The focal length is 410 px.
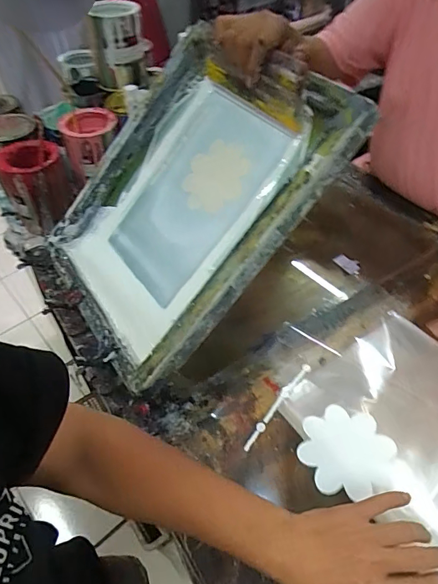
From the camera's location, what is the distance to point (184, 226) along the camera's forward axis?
0.601 meters

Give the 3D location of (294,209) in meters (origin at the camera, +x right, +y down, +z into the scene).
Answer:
(0.089, -0.098, 0.483)

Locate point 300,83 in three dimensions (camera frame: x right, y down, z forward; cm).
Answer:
(9.5, -24.4, 48.1)

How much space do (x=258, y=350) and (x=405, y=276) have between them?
0.334 m

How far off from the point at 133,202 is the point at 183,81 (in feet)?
0.712

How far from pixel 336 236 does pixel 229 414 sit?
0.552 m

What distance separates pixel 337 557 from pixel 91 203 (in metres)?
0.619

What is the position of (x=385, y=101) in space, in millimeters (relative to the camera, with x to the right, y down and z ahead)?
(351, -402, 867)

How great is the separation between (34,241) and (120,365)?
0.404 m

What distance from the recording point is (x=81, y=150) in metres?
0.819

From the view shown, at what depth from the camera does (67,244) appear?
0.727 meters

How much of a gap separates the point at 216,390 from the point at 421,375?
0.316 meters

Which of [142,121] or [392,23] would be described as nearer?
[142,121]

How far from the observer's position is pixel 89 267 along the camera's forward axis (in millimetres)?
712

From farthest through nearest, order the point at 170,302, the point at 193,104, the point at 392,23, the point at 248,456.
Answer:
1. the point at 392,23
2. the point at 193,104
3. the point at 170,302
4. the point at 248,456

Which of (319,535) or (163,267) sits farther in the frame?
(163,267)

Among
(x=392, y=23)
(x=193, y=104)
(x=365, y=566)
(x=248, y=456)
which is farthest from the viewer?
(x=392, y=23)

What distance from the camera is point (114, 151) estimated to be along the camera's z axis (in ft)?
2.227

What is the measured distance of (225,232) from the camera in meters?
0.558

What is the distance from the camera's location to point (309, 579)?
358mm

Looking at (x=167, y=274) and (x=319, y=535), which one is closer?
(x=319, y=535)

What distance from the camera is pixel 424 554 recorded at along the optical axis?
15.20 inches

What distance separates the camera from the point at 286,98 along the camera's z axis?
511mm
